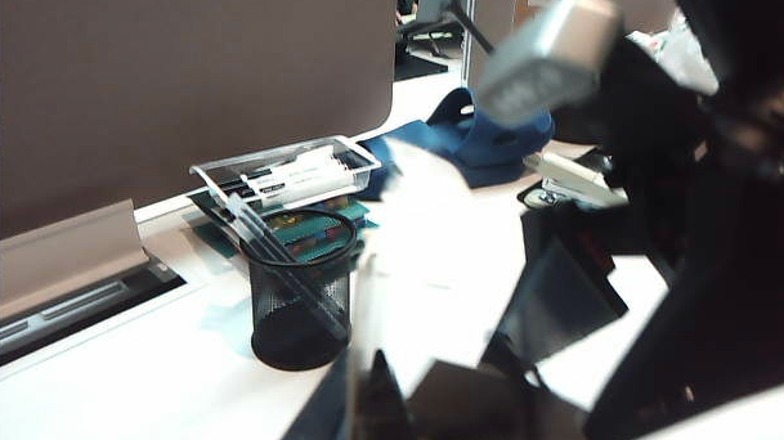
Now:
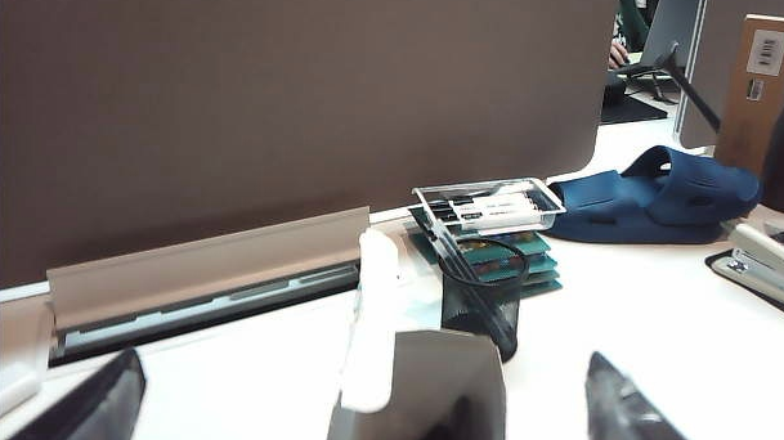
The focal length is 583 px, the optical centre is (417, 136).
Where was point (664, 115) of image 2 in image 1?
[446, 68]
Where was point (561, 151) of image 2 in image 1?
[358, 106]
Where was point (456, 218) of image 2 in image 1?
[254, 193]
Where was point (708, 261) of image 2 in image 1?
[520, 197]
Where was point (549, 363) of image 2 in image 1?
[390, 339]
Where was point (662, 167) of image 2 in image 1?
[463, 111]
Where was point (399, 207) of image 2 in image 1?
[173, 197]
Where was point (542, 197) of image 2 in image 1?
[352, 155]
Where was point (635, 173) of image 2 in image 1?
[438, 120]
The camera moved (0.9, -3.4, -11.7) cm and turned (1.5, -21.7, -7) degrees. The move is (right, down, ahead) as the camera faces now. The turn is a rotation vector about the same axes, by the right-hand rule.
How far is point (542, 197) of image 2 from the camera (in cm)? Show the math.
In image 1: (352, 155)
Lens distortion: small
Corrected for the turn = (352, 155) rotated by (-1.5, 21.7, 7) degrees = (573, 177)
Parallax in x = 573 - 542 = 31 px
Pixels from centre = 573 - 417 = 156 px
Depth = (focal length × move right - pixels from centre × move ahead) / parallax = (583 × 0.9 - 156 × (-11.7)) / 31 = (524.7 - (-1825.2)) / 31 = 2349.9 / 31 = 75.8 cm
